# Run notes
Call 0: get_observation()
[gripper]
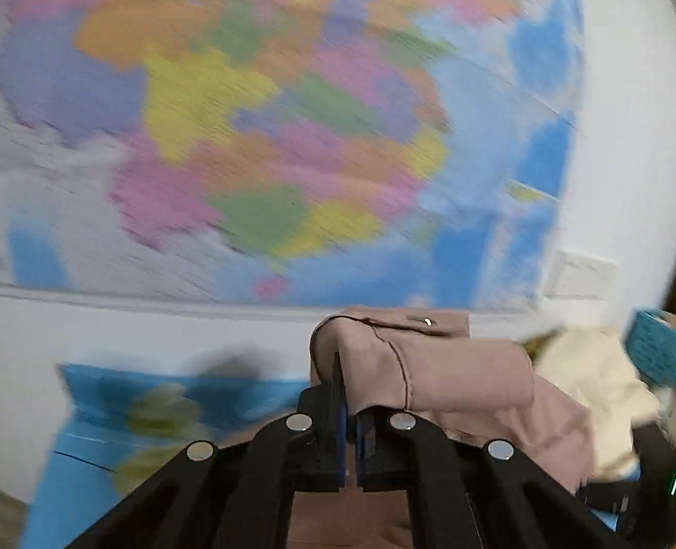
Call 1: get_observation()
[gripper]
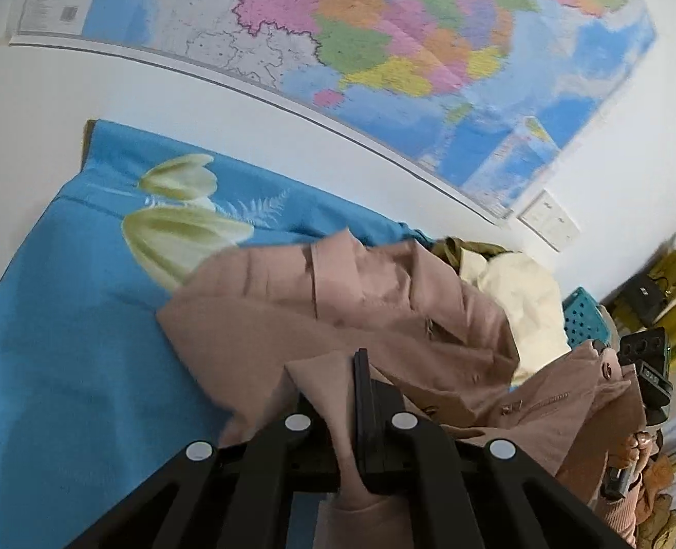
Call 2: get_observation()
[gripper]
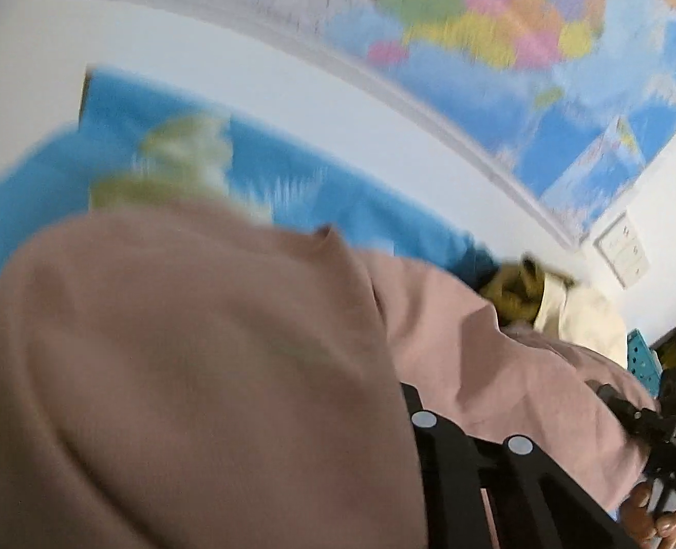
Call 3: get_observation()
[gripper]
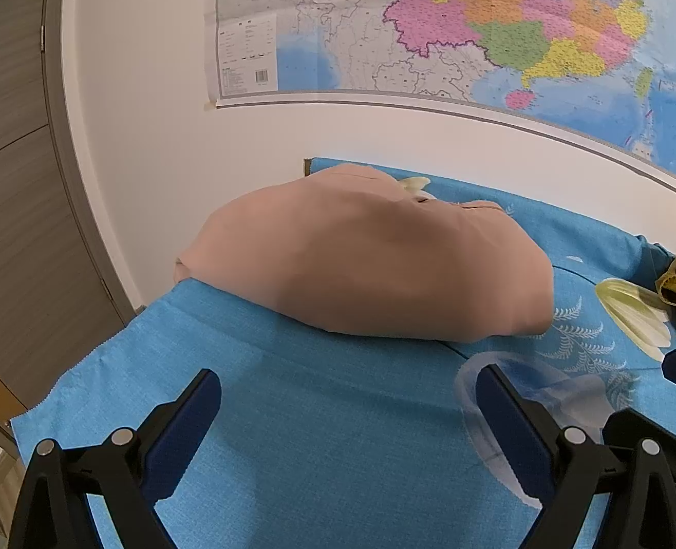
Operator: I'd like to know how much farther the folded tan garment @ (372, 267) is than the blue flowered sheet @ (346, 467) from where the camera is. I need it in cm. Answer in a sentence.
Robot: The range offset of the folded tan garment @ (372, 267) beyond the blue flowered sheet @ (346, 467) is 8.2 centimetres.
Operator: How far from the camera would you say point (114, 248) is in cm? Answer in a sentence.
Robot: Point (114, 248) sits 98.2 centimetres from the camera.
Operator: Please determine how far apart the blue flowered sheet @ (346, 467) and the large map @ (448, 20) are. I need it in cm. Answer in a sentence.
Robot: distance from the blue flowered sheet @ (346, 467) to the large map @ (448, 20) is roughly 46.3 centimetres
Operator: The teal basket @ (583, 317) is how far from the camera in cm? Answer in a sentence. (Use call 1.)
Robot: The teal basket @ (583, 317) sits 84.0 centimetres from the camera.
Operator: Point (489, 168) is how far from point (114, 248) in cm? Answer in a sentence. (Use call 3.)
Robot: The distance from point (114, 248) to point (489, 168) is 120.6 centimetres.
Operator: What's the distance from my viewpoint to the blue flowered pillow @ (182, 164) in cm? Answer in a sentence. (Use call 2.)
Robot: The z-distance from the camera to the blue flowered pillow @ (182, 164) is 29.7 centimetres.
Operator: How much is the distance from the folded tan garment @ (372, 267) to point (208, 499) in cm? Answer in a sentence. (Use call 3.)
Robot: The distance separating the folded tan garment @ (372, 267) and point (208, 499) is roughly 21.0 centimetres.
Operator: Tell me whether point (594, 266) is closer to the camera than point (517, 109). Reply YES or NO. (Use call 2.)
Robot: NO
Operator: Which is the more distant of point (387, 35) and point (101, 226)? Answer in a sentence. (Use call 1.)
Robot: In terms of distance to the camera, between point (387, 35) and point (101, 226) the larger belongs to point (387, 35).
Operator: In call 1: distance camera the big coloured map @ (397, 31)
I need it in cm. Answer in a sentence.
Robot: Seen from the camera, the big coloured map @ (397, 31) lies at a depth of 31.1 centimetres.
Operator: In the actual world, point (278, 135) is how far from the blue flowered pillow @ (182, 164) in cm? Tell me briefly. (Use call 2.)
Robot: Straight-line distance, point (278, 135) to the blue flowered pillow @ (182, 164): 10.8 centimetres.
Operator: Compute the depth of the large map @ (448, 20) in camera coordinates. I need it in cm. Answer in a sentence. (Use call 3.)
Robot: The large map @ (448, 20) sits 27.9 centimetres from the camera.
